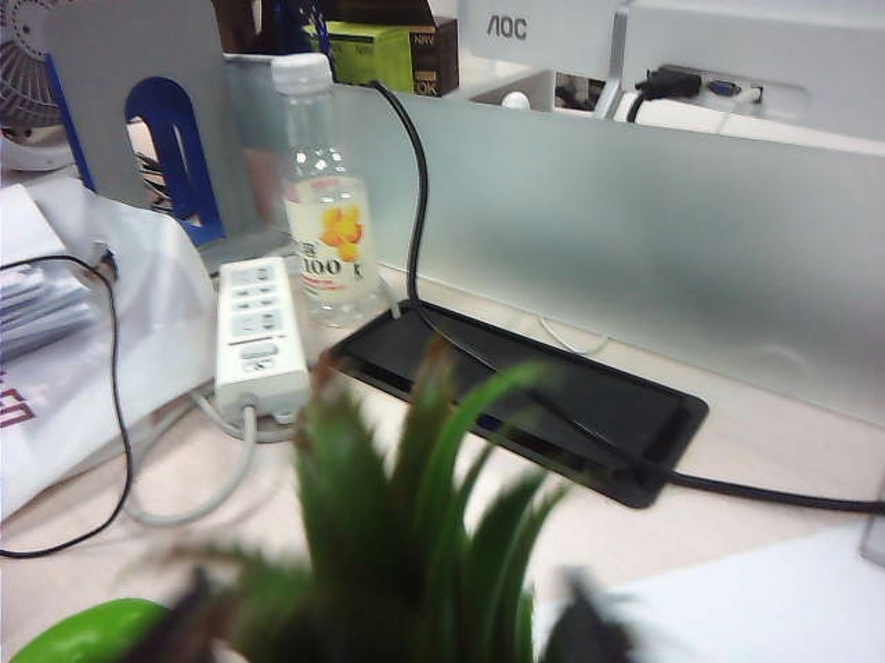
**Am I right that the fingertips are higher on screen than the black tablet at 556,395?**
No.

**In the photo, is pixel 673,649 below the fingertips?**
Yes.

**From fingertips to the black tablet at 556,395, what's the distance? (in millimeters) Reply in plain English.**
344 mm from the fingertips.

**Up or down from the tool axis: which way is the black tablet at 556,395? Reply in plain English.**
You'd move down.

